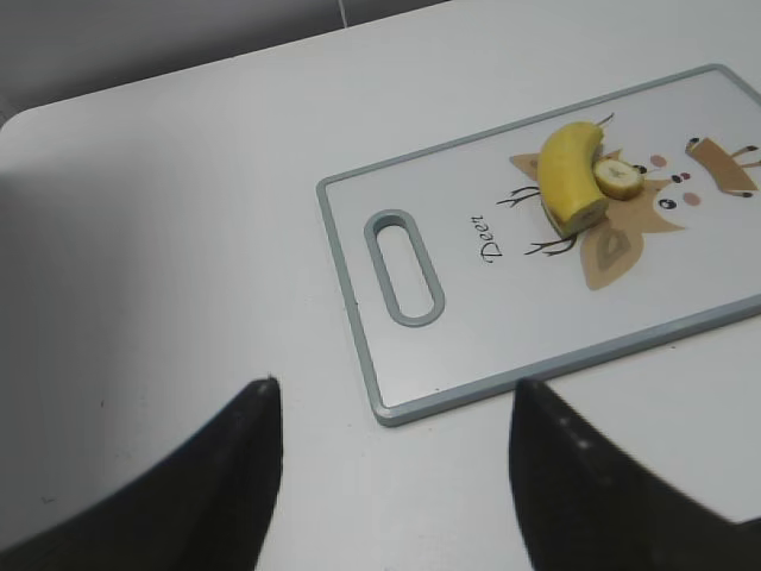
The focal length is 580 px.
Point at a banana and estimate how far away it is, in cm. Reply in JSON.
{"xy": [574, 202], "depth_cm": 38.3}
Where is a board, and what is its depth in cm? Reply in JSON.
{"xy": [524, 302], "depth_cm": 37.4}
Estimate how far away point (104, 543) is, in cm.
6.5
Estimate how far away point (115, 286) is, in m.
0.443
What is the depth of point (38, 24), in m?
0.580
